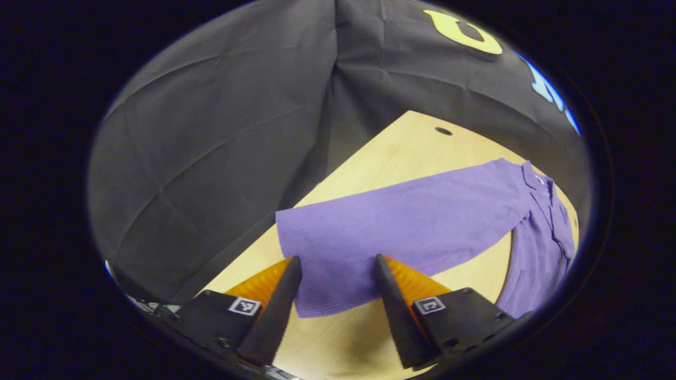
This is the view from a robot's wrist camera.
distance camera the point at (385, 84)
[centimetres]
66.3

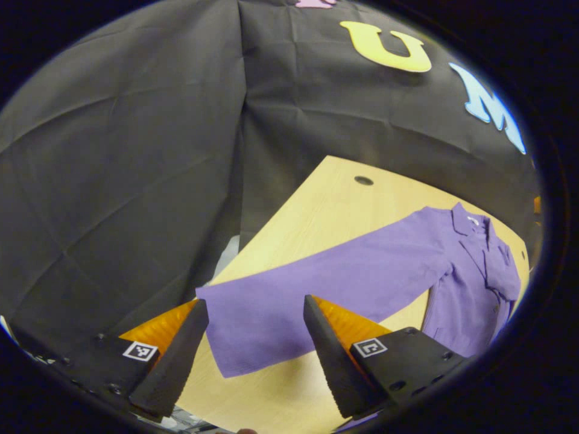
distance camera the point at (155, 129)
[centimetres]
49.5

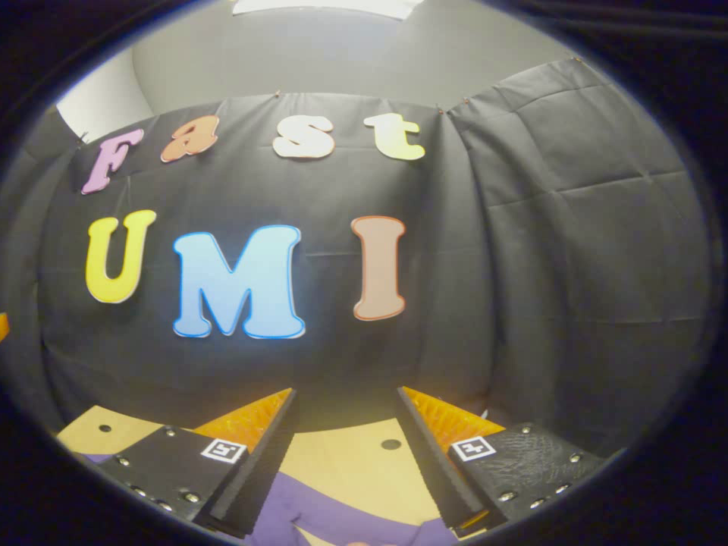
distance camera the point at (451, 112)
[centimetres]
94.0

